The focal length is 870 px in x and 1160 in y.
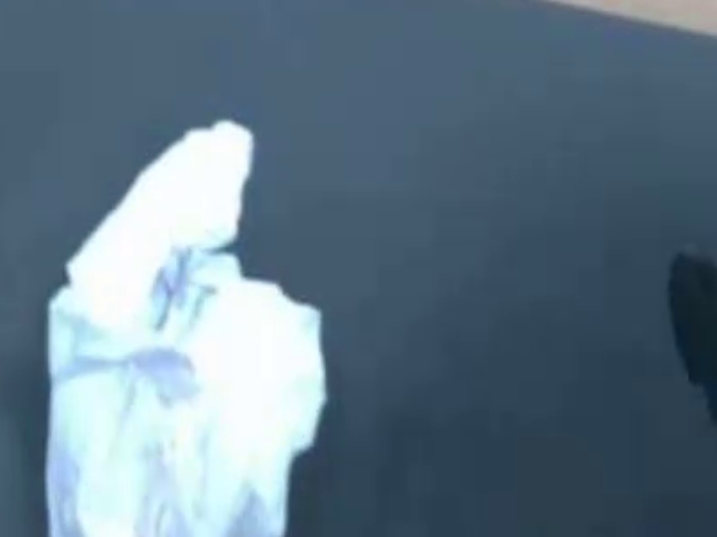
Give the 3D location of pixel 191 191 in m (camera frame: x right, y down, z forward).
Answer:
(-0.028, -0.010, 0.140)

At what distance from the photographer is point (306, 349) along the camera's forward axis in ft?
0.52

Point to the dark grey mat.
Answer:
(509, 228)

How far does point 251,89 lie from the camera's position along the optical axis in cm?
20.5

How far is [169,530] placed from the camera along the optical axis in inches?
5.18

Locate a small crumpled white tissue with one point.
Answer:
(184, 390)

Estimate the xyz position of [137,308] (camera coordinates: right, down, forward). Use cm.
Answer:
(-3.5, 0.5, 13.4)

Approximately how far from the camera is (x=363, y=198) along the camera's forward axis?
0.658ft

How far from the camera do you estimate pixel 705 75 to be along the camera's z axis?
244 millimetres

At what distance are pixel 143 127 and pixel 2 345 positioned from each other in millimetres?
51

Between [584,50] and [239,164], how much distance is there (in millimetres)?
125

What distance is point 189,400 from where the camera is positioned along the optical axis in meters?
0.14

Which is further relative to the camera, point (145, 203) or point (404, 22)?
point (404, 22)

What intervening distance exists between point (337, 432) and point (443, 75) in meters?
0.08

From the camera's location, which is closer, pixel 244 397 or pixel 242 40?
pixel 244 397

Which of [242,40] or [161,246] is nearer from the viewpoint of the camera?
[161,246]

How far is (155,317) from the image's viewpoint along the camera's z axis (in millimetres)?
138

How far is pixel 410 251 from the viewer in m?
0.20

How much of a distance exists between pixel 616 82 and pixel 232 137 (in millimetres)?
126
